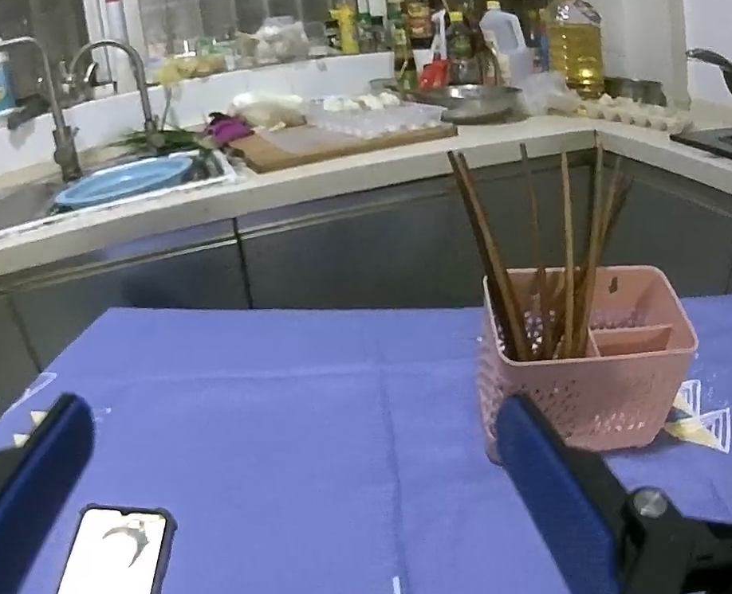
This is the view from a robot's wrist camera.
| the blue tablecloth seen at <326, 443> distance from viewpoint | 389 millimetres. |
| the pink perforated utensil caddy range from camera | 314 millimetres. |
| distance from the kitchen counter seen at <205, 205> to point <7, 122> | 701 millimetres. |
